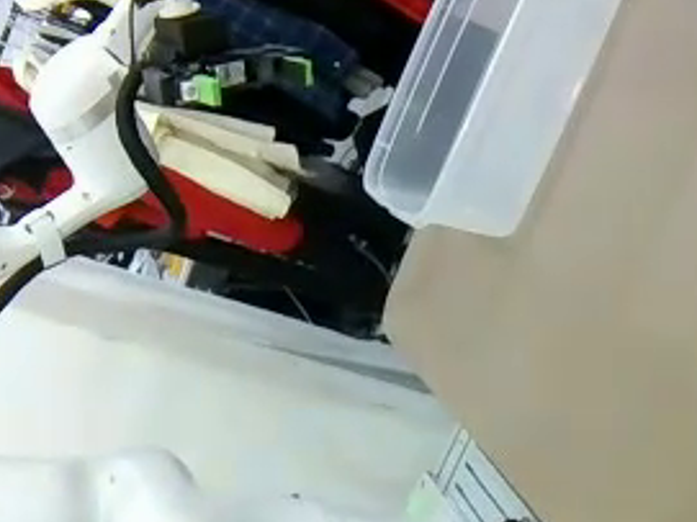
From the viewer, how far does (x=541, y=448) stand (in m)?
0.704

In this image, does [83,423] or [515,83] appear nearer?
[515,83]

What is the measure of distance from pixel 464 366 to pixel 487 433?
3.60 inches

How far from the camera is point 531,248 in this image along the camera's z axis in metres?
0.820

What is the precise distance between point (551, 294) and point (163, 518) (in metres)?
0.435

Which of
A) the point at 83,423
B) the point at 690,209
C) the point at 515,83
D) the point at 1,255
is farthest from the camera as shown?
the point at 83,423

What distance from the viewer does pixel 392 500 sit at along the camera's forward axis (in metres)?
2.231

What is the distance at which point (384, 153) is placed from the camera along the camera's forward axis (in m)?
0.967

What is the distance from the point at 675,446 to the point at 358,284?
6.004 ft

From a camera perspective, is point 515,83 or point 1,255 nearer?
point 515,83

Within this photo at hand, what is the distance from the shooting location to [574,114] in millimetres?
824

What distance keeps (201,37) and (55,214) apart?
254 millimetres

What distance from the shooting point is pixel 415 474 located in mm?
2252

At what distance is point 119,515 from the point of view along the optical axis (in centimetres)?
89.1

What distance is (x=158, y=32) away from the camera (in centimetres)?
88.5

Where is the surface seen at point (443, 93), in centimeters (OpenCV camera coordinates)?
(9.5, -17.5, 95.9)

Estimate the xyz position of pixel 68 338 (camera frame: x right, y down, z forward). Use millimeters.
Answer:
(-602, 149, 1925)

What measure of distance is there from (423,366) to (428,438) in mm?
1348

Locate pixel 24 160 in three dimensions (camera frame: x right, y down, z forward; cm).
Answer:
(-73.6, -23.8, 201.7)

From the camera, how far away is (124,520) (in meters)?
0.883

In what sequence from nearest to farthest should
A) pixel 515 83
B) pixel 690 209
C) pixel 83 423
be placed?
pixel 690 209, pixel 515 83, pixel 83 423

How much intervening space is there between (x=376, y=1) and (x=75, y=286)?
0.928 metres
